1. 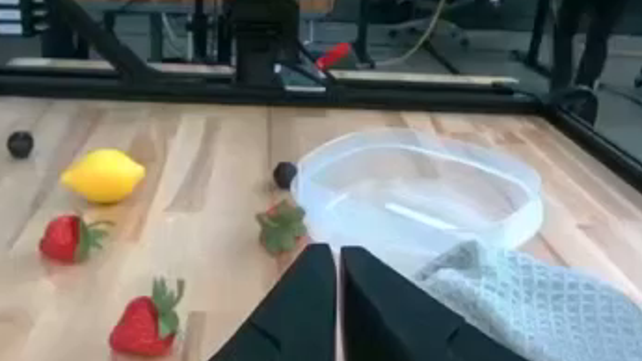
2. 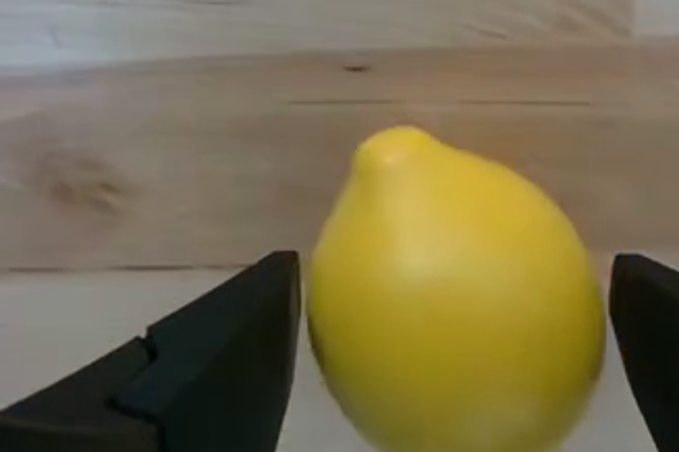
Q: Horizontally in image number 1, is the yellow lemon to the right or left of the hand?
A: Left
